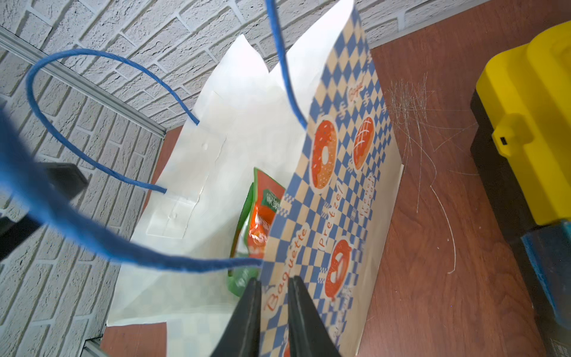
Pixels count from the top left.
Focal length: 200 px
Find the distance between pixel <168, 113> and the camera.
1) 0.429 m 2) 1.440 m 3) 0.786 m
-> 3)
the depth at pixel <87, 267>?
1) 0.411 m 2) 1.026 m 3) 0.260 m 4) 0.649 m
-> 4)
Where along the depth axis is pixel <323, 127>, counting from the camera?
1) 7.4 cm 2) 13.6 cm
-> 2)
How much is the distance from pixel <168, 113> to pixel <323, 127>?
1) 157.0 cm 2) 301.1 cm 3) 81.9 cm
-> 3)
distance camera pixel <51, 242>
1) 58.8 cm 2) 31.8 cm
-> 1)
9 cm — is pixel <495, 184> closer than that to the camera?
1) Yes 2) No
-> 2)
